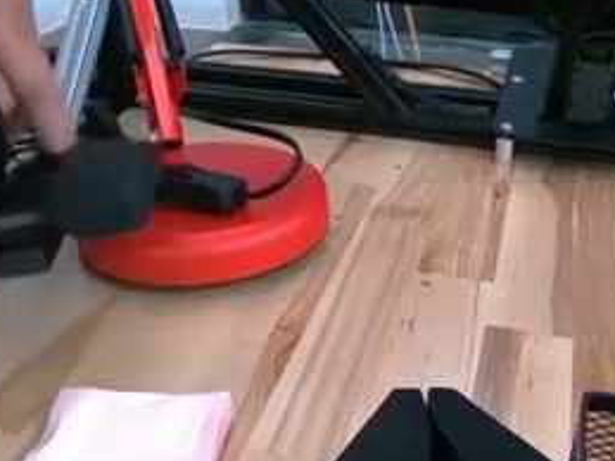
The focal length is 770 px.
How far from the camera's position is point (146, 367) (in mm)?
368

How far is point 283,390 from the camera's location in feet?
1.150

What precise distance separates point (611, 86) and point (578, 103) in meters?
0.025

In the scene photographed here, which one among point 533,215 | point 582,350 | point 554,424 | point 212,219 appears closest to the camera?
point 554,424

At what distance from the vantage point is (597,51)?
53.2 cm

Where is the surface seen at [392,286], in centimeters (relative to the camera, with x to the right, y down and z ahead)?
(4.8, 3.1, 42.3)

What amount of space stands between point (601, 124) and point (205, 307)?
325mm

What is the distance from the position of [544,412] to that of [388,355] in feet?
0.261

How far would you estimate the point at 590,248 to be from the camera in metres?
0.455

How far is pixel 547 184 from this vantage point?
528 millimetres

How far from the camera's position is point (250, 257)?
412 millimetres

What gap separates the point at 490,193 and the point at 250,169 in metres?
0.168

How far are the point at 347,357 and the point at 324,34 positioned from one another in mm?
296

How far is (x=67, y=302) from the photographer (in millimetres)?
414

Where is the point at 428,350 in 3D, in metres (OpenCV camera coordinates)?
(0.060, 0.060, 0.374)

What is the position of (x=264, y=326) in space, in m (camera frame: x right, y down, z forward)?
(-0.021, 0.050, 0.393)

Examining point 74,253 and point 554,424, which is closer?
point 554,424

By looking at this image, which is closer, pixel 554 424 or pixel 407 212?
pixel 554 424

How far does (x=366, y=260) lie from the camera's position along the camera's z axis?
1.471 feet

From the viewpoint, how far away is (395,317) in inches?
15.70

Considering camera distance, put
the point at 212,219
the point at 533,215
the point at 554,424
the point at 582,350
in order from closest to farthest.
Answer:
1. the point at 554,424
2. the point at 582,350
3. the point at 212,219
4. the point at 533,215

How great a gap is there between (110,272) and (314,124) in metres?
0.249

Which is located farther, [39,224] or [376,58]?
[376,58]
